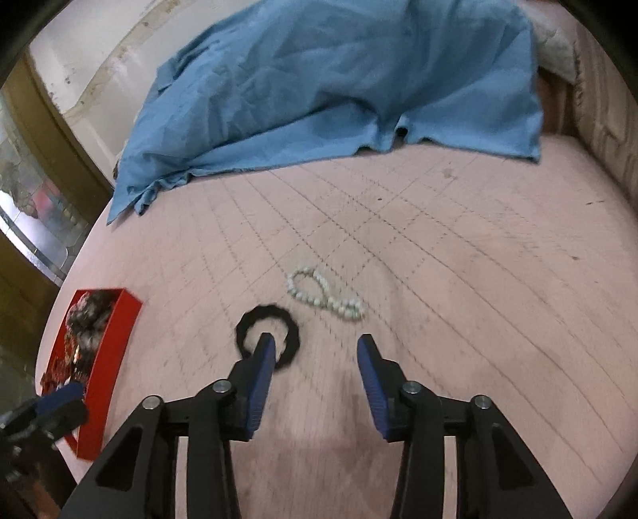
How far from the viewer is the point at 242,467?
129 millimetres

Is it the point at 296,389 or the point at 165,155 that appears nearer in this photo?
the point at 296,389

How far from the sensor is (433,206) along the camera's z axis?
0.682 ft

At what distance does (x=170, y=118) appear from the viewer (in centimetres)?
36.1

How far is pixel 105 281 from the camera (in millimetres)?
338

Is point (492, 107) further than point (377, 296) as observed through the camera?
Yes

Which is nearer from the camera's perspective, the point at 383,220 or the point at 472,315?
the point at 472,315

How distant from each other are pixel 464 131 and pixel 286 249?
0.299 metres

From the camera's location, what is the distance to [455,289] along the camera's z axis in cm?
15.9

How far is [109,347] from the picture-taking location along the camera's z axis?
0.202 meters

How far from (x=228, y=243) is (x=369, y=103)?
11.16 inches

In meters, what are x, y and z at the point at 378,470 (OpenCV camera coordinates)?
(0.038, 0.117, 0.109)

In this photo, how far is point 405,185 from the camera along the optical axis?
0.774 feet

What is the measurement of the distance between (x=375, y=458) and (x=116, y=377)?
29.0cm

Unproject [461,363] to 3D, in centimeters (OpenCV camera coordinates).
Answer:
(9.5, 5.6, 13.0)

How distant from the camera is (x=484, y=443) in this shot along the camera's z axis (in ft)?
0.149

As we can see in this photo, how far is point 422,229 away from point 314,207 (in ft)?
0.382

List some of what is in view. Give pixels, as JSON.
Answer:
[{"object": "black tie", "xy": [291, 333]}]
